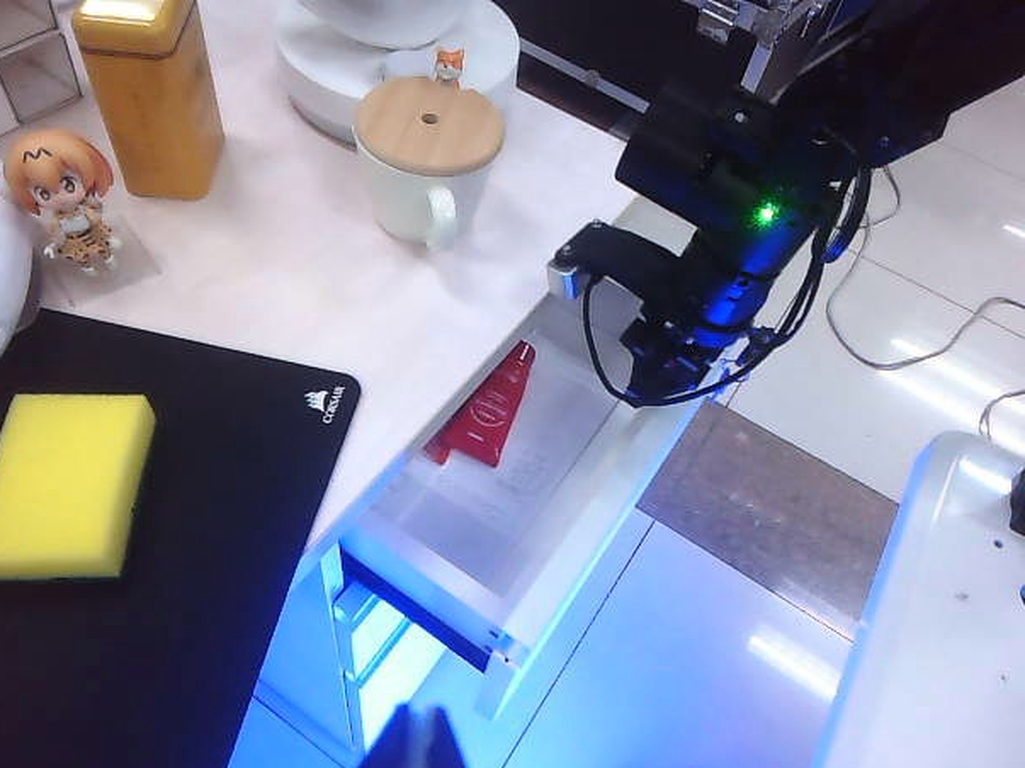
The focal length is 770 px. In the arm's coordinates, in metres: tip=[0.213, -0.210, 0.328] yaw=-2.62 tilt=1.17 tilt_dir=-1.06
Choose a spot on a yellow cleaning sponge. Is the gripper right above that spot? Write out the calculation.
Yellow cleaning sponge: at (56, 485)
Where the gripper would land: below the image
Error right in the image ≈ -0.206 m
Error up in the image ≈ 0.181 m
Image right, in the arm's axes = (cos(yaw), sin(yaw)) = (cos(-2.62), sin(-2.62)) = (-0.867, -0.498)
Image up, in the arm's axes = (-sin(yaw), cos(yaw)) = (0.498, -0.867)
Move = error right · image right + error up · image up = -0.206 · (-0.867, -0.498) + 0.181 · (0.498, -0.867) = (0.269, -0.054) m
New position = tip + move = (0.213, -0.210) + (0.269, -0.054) = (0.482, -0.264) m
Distance to move = √(0.269² + (-0.054)²) = 0.274 m
Lined up (within 0.02 m)? 0.274 ≥ 0.02, so no
